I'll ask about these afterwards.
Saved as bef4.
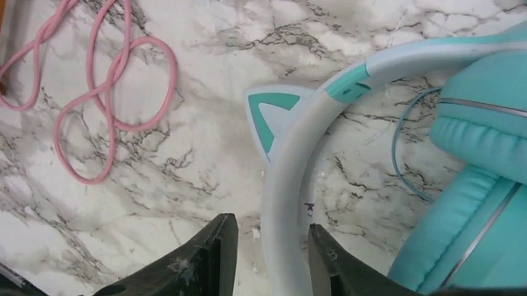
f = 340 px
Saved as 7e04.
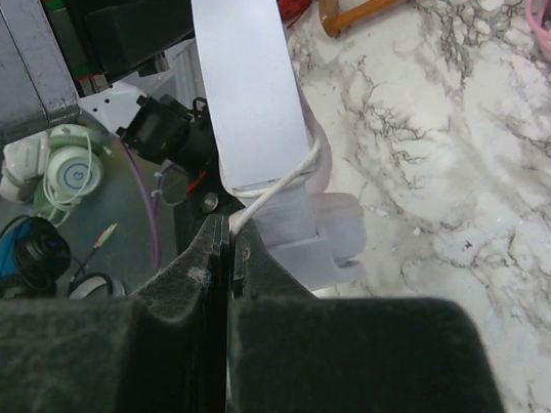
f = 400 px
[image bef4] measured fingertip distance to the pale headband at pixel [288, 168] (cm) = 5.8
